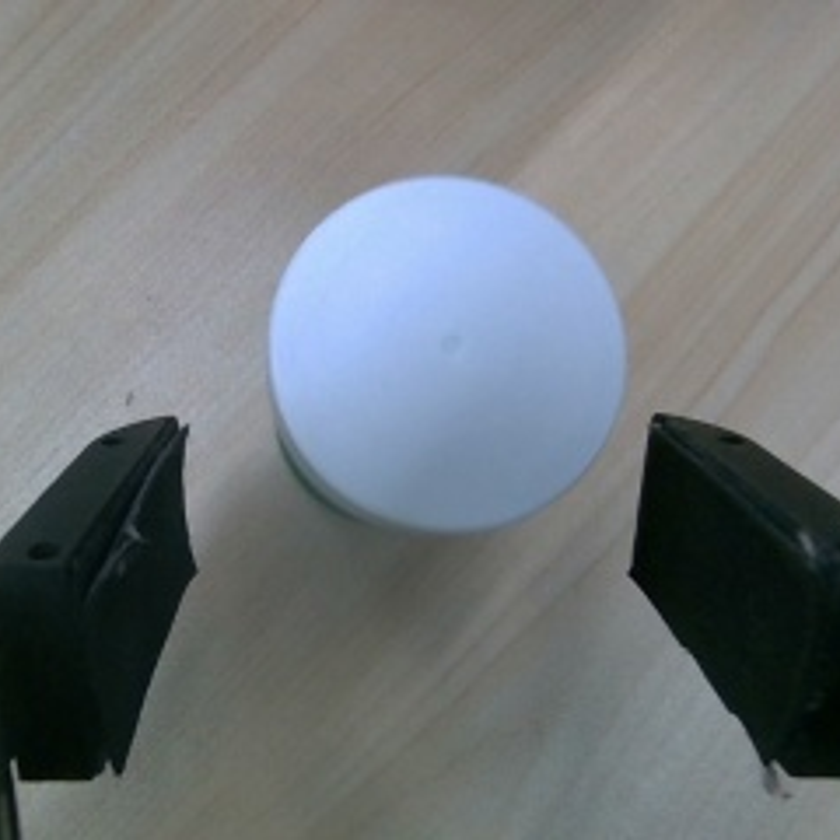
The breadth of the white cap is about 40 mm.
